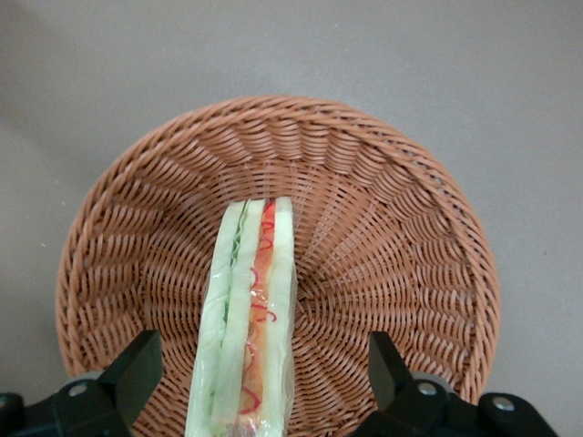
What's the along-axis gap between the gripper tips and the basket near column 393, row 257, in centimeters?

10.6 cm

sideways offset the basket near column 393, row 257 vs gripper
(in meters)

right: 0.088 m

